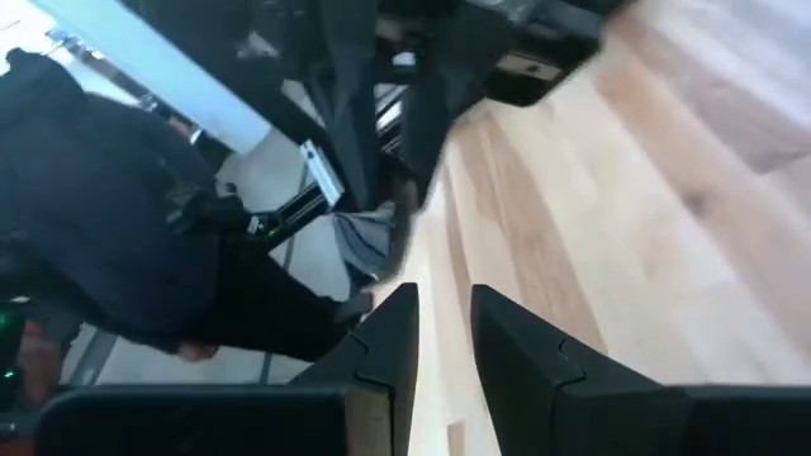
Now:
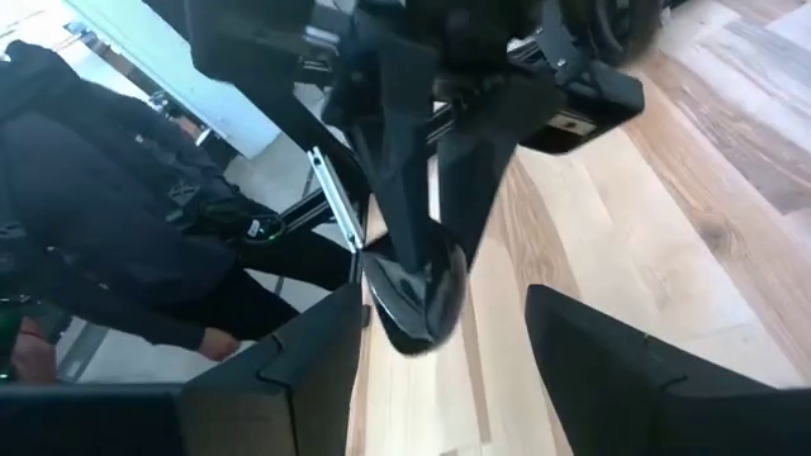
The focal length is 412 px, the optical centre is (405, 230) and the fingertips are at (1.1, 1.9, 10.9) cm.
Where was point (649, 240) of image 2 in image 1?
[635, 210]
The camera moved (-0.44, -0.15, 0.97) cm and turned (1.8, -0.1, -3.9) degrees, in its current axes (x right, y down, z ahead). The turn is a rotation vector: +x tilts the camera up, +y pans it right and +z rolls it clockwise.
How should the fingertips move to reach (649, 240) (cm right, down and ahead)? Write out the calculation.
Match in image 1: (635, 210)
Lens distortion: small
With the camera's turn undone = (635, 210) rotated by (-1.8, 0.1, 3.9) degrees = (636, 239)
Shift in x = 636 - 649 = -13 px
Pixels from centre = 636 - 405 = 231 px
Depth = (focal length * move right - pixels from centre * move ahead) / shift = (412 * (-0.44) - 231 * 0.97) / (-13) = (-181.28 - 224.07) / (-13) = -405.35 / (-13) = 31.2 cm
Right of the camera = (x - centre x) * depth / focal length = (649 - 405) * 31.2 / 412 = 18.5 cm
Down from the camera = (y - centre y) * depth / focal length = (240 - 230) * 31.2 / 412 = 0.8 cm
From the fingertips = (right, down, depth) - fingertips = (18.5, 0.8, 31.2) - (1.1, 1.9, 10.9) = (17.4, -1.1, 20.3) cm
Between the fingers? no
